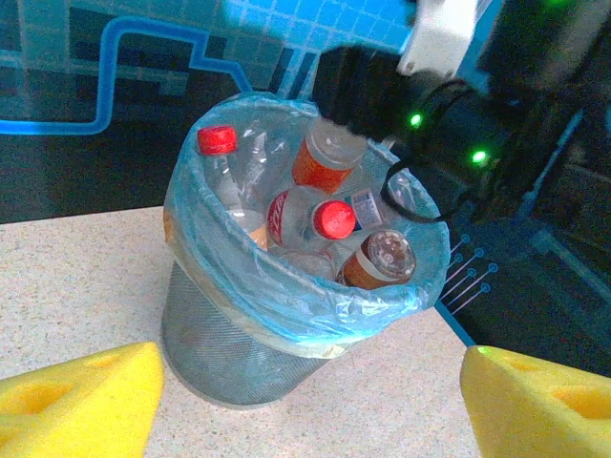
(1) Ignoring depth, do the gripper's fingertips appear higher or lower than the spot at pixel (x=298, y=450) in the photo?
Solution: higher
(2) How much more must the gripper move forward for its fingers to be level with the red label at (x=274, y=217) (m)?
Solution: ~0.247 metres
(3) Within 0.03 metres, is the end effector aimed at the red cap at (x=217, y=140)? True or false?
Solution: false
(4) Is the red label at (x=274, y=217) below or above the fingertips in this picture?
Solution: above
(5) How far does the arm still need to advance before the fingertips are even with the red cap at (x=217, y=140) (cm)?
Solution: ~22.0 centimetres
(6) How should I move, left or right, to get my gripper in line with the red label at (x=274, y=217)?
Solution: left
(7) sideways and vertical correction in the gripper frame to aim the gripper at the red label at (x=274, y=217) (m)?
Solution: 0.035 metres to the left / 0.076 metres down
